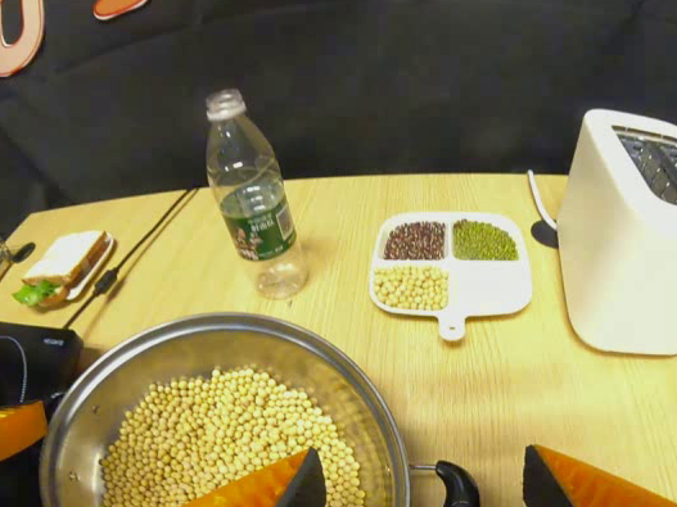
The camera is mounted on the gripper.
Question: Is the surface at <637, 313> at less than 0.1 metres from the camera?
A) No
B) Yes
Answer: A) No

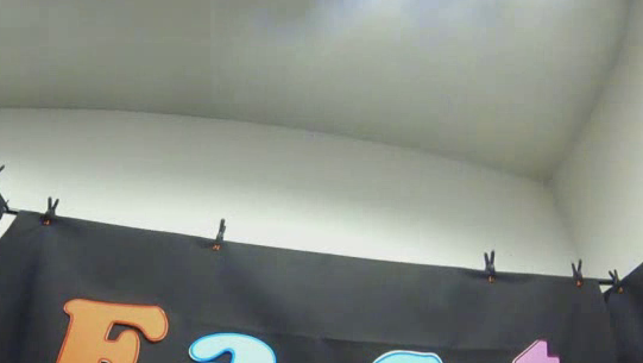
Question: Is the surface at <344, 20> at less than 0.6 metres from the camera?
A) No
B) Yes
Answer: A) No

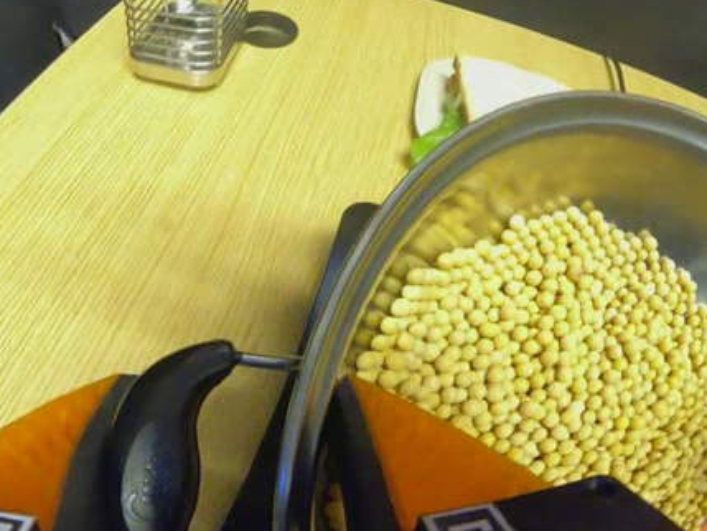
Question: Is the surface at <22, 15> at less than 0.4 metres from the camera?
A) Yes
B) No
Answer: B) No

